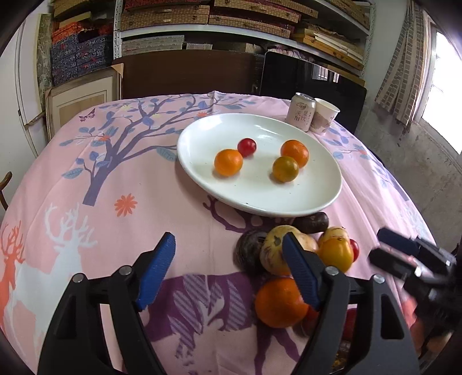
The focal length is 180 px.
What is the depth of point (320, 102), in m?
0.383
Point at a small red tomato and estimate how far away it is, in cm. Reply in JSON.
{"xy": [247, 147], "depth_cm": 26.8}
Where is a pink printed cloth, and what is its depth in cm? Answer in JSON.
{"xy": [87, 216], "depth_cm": 16.9}
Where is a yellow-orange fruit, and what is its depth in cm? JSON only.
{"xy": [285, 169], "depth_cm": 22.8}
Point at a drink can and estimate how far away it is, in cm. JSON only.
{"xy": [302, 115], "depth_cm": 37.1}
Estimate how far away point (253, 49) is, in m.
0.906
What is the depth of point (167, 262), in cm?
9.8
